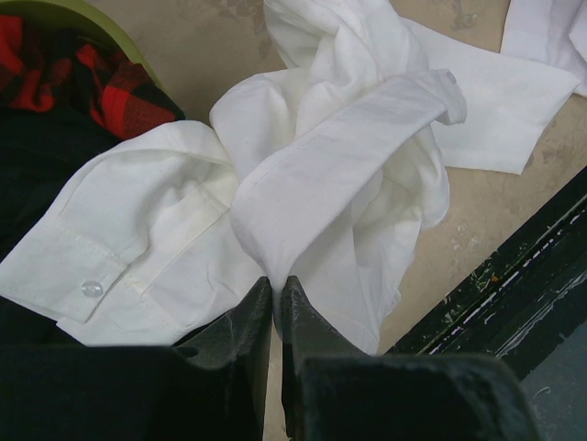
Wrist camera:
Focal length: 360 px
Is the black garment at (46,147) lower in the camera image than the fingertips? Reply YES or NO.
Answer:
NO
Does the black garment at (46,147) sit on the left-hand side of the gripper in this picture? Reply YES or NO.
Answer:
YES
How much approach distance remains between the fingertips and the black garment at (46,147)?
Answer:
About 10.3cm
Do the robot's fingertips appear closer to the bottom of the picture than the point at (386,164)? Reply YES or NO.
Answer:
YES
